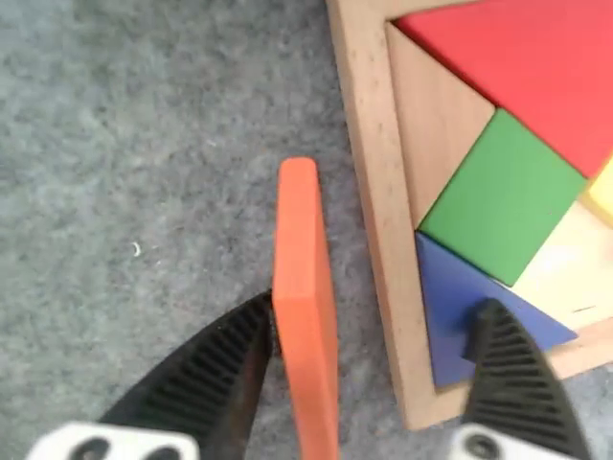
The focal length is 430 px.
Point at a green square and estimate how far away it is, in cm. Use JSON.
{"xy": [503, 196], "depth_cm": 11.8}
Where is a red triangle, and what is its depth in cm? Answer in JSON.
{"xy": [517, 67], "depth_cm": 10.8}
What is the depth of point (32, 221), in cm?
9.6
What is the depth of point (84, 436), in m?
0.071
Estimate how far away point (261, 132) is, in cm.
10.5
